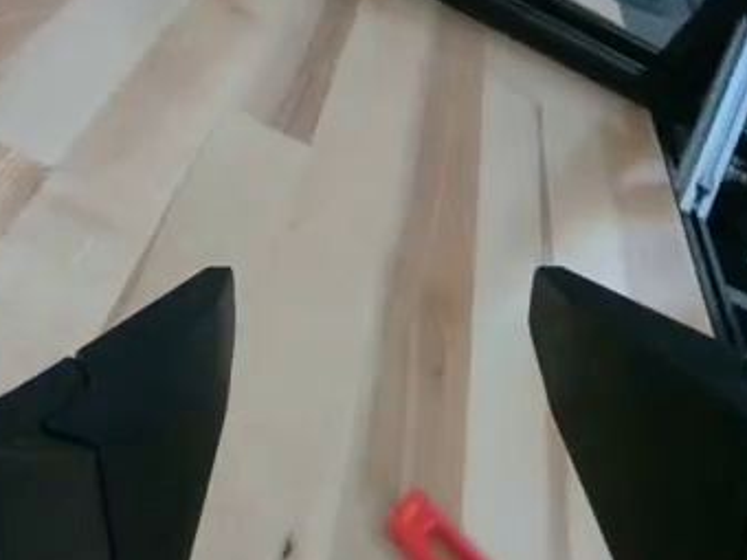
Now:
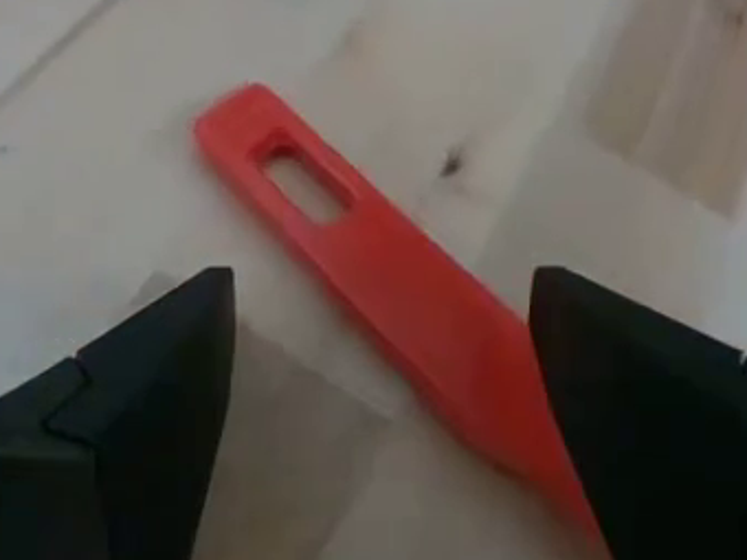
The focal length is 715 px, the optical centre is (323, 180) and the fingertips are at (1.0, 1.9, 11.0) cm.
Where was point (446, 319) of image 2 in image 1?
out of view
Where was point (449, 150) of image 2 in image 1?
[285, 535]
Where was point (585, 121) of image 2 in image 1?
[361, 489]
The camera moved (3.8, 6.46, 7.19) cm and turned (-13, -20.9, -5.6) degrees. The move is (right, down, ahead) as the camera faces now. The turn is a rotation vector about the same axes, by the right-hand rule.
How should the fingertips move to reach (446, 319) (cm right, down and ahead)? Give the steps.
Match in image 1: out of view, so can't triangulate
Depth ≈ 12.0 cm
Right of the camera = (x − centre x) × depth ÷ focal length = (446 − 323) × 12.0 ÷ 715 = 2.1 cm
Down from the camera = (y − centre y) × depth ÷ focal length = (319 − 180) × 12.0 ÷ 715 = 2.3 cm
Offset = (right, down, depth) − fingertips = (2.1, 2.3, 12.0) − (1.0, 1.9, 11.0) = (1.1, 0.4, 1.0) cm
Is that point where the fingertips would close? maybe
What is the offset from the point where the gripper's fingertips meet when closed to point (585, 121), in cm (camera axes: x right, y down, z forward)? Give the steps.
Match in image 1: (361, 489)
Lens distortion: small
With the camera's turn undone = (361, 489) rotated by (13, 20.9, 5.6) degrees = (604, 341)
Shift in y = 341 − 121 = 220 px
Pixels from centre = 341 − 180 = 161 px
Depth = (focal length × move down − pixels from centre × move ahead) ÷ shift = (715 × 6.46 − 161 × 7.19) ÷ 220 = (4618.9 − 1157.59) ÷ 220 = 3461.31 ÷ 220 = 15.7 cm
Right of the camera = (x − centre x) × depth ÷ focal length = (585 − 323) × 15.7 ÷ 715 = 5.8 cm
Down from the camera = (y − centre y) × depth ÷ focal length = (121 − 180) × 15.7 ÷ 715 = -1.3 cm
Offset = (right, down, depth) − fingertips = (5.8, -1.3, 15.7) − (1.0, 1.9, 11.0) = (4.8, -3.2, 4.7) cm
Is that point where the fingertips would close? no
